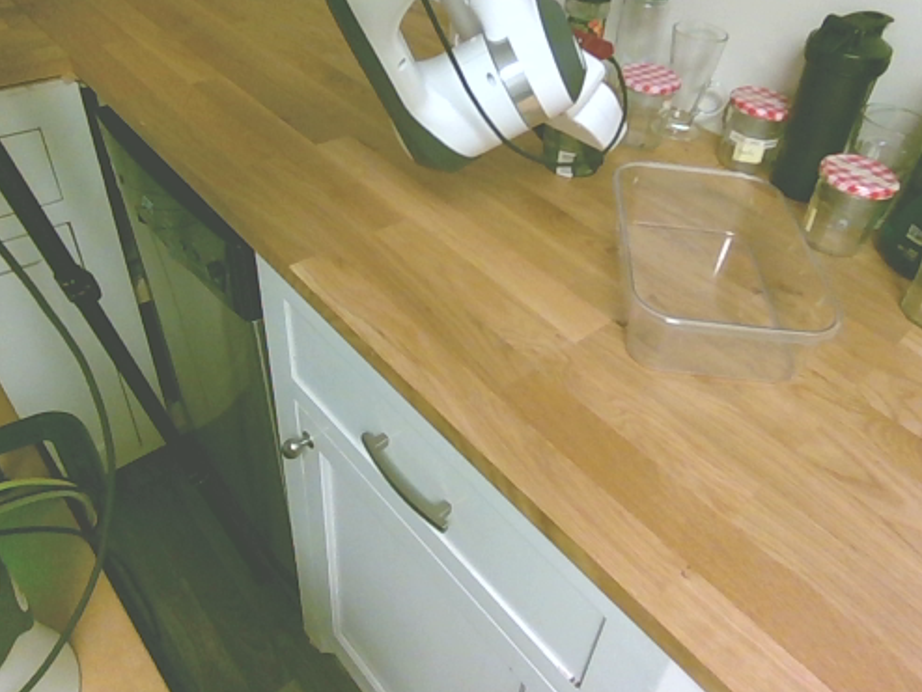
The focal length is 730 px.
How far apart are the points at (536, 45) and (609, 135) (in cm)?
15.4
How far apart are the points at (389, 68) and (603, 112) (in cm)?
22.5
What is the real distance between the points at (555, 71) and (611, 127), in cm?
8.5
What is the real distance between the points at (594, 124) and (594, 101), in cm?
2.2
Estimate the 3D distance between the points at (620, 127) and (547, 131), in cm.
17.1
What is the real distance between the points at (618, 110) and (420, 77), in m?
0.226
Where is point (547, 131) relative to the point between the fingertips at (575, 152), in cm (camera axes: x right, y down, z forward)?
-3.5, -2.6, 0.2
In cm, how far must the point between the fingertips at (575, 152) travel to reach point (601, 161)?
5.1
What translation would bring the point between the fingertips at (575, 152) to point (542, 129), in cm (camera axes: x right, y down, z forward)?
-4.3, -2.7, -0.9
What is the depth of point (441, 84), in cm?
63.2
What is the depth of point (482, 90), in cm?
61.8
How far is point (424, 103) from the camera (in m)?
0.646
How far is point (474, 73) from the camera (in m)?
0.618
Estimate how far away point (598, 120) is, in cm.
74.6
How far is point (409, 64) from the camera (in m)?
0.647
